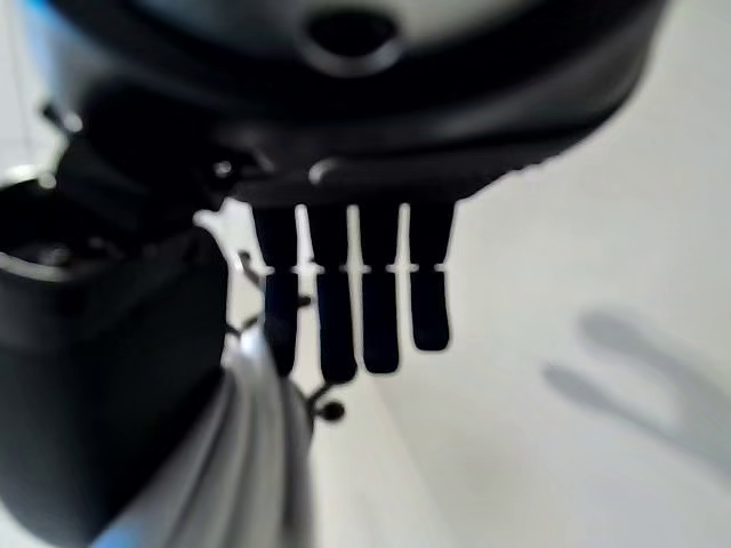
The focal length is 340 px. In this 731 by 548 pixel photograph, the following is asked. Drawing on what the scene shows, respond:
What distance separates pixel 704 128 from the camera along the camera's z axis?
0.731 feet

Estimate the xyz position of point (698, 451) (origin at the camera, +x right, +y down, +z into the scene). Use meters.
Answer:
(0.244, 0.121, 0.248)

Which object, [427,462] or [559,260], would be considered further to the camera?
[427,462]

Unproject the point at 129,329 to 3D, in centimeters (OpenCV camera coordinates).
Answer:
(-4.1, 0.8, 6.1)

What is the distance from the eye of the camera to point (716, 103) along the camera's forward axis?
216mm

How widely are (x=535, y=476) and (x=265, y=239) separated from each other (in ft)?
1.363

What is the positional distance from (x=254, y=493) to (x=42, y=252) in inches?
2.67

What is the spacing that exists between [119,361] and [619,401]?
1.183ft

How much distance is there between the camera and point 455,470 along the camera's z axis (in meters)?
0.512

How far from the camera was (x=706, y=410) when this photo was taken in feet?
0.792

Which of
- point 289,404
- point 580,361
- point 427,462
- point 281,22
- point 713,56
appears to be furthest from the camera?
point 427,462

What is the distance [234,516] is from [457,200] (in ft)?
0.311

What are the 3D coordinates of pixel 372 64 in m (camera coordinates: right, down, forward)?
(0.001, -0.031, 0.049)

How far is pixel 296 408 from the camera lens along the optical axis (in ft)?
0.339

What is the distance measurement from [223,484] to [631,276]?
317 millimetres

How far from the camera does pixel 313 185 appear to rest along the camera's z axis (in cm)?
7.5

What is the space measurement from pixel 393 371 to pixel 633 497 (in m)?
0.320

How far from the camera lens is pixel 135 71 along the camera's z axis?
0.047m

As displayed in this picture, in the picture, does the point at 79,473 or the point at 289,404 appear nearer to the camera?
the point at 79,473

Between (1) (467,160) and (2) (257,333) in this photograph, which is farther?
(2) (257,333)

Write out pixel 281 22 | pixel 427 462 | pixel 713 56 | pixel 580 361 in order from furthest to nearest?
1. pixel 427 462
2. pixel 580 361
3. pixel 713 56
4. pixel 281 22

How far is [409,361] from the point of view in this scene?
592mm

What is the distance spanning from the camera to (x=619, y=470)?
299 millimetres
